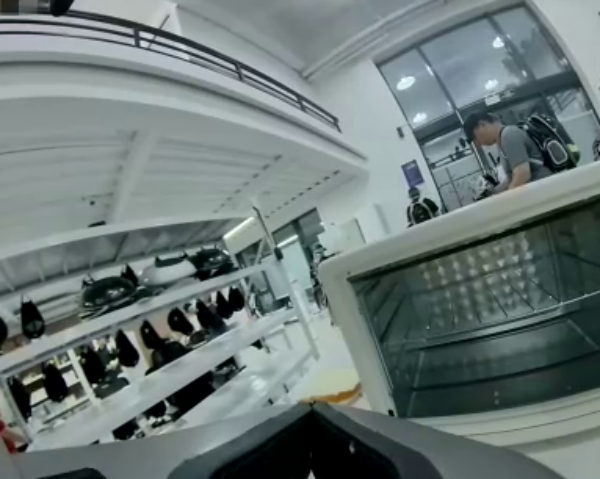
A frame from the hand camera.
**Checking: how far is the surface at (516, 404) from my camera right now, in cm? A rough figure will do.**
17 cm

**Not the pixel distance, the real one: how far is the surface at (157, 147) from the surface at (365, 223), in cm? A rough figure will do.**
342 cm

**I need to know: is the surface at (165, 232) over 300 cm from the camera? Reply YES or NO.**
NO

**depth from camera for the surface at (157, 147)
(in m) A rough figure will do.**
2.12 m

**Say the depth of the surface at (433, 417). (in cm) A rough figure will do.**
22 cm

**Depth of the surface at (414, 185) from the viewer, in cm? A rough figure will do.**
387 cm

